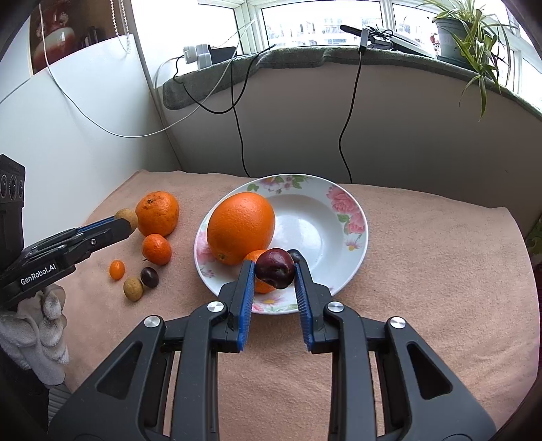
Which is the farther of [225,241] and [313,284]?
[225,241]

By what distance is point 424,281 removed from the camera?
159mm

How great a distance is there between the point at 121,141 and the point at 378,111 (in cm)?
57.7

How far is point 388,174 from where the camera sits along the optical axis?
375 millimetres

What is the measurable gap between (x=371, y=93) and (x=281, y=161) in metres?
0.241

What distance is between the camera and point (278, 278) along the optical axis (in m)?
0.110

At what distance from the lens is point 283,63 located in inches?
12.00

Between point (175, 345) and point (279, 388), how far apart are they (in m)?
0.111

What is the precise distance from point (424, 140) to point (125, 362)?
1.515 feet

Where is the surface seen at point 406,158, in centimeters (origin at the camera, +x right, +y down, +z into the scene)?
(26.2, -10.8, 33.7)

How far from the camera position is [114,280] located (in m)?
0.224

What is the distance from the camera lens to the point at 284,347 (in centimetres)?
14.5

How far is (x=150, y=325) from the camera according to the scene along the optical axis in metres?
0.061

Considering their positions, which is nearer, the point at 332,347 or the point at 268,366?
the point at 332,347

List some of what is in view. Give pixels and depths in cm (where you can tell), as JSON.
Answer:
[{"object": "brown fruit", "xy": [132, 288], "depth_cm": 19.1}, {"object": "pink cloth", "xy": [423, 271], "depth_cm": 16.6}, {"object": "white wall", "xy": [68, 135]}, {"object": "kumquat", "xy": [117, 269], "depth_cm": 22.4}, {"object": "small mandarin", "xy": [262, 287]}, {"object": "dark red plum", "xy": [275, 267], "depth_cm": 11.1}]

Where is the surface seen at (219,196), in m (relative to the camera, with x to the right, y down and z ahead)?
(-0.081, -0.028, 0.313)

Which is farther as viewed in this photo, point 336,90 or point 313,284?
point 336,90

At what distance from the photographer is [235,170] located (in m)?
0.521
